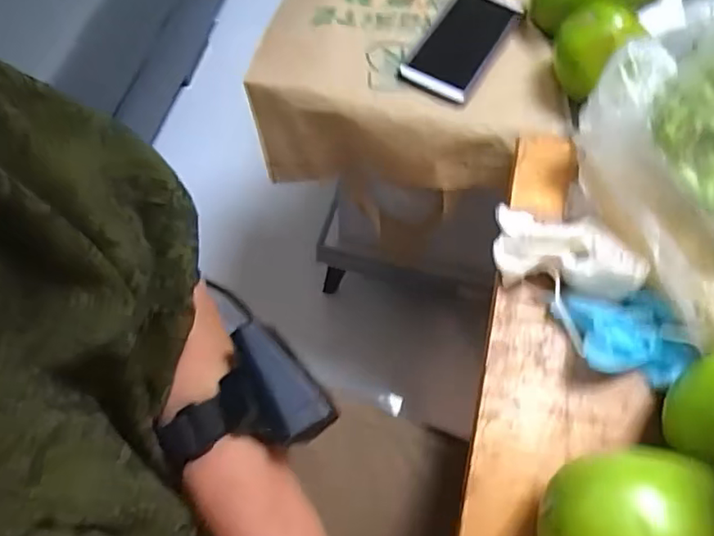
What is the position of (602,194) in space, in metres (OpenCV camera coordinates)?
(0.196, -0.059, 0.477)

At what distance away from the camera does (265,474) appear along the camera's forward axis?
12.32 inches

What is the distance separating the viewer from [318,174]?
2.102 feet

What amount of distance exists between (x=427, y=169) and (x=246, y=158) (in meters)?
0.851

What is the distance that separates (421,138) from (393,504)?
33.1 cm

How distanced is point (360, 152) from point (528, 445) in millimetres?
322

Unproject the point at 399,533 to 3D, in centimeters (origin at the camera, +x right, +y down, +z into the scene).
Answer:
(3.5, 22.0, 49.4)

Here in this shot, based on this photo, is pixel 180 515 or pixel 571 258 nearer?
pixel 180 515

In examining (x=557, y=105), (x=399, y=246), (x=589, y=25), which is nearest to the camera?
(x=589, y=25)

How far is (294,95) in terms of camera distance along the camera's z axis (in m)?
0.591

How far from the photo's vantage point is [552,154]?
1.726 ft

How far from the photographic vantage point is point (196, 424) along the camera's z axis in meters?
0.320

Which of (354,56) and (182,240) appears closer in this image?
(182,240)

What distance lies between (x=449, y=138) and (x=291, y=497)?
1.243 feet

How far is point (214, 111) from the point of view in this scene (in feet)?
4.317

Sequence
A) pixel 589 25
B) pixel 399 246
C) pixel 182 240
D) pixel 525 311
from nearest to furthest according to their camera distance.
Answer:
pixel 182 240 < pixel 525 311 < pixel 589 25 < pixel 399 246

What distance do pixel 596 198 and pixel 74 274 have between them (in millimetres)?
392

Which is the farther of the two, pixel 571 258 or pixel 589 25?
pixel 589 25

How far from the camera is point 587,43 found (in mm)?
518

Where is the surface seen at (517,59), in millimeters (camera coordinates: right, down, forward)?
(164, -213, 608)

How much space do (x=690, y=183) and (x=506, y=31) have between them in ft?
0.955

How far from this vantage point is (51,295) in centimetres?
24.7

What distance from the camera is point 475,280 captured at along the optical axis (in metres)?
0.883
